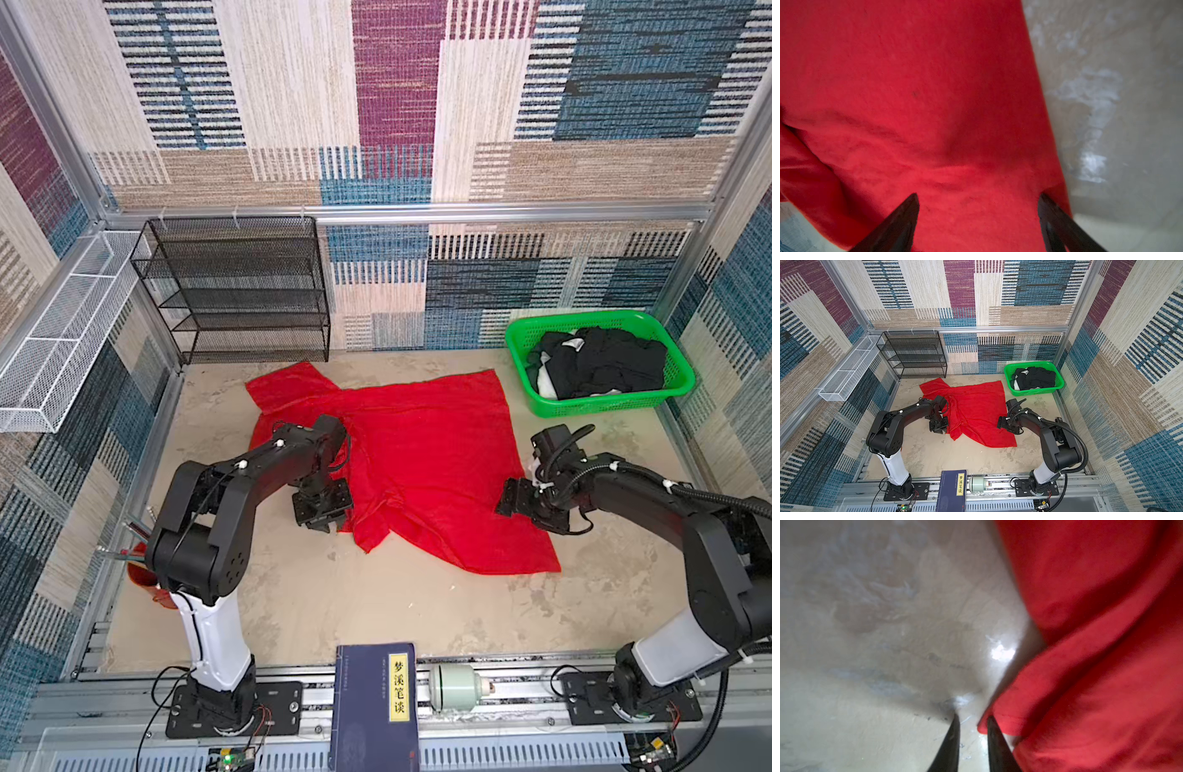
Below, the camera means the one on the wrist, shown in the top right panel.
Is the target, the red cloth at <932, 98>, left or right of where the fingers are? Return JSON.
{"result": "left"}
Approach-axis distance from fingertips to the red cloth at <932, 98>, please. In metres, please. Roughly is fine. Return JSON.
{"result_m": 0.03}
